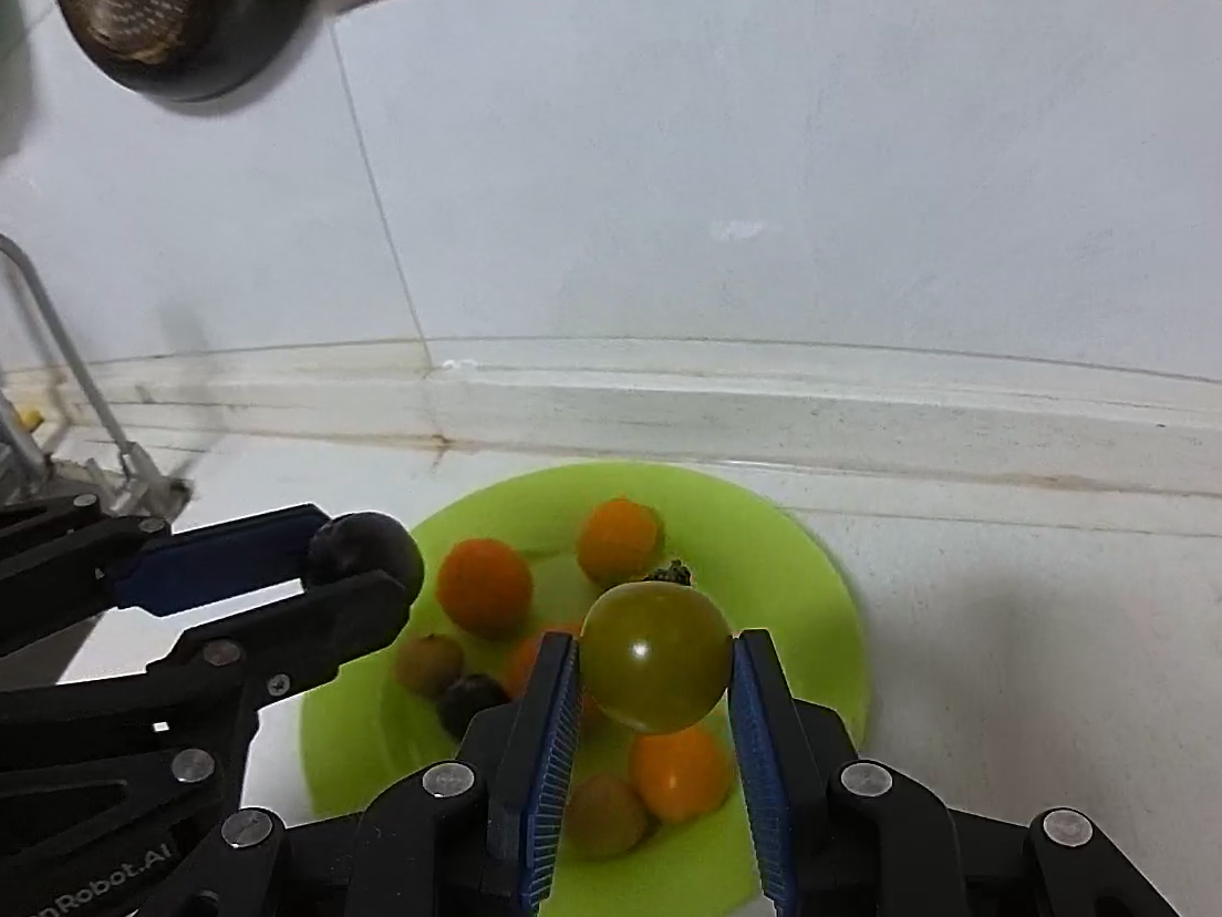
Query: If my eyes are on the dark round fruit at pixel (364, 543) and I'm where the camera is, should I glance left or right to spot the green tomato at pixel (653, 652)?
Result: right
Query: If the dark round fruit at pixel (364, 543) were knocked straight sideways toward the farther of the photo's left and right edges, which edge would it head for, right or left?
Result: right
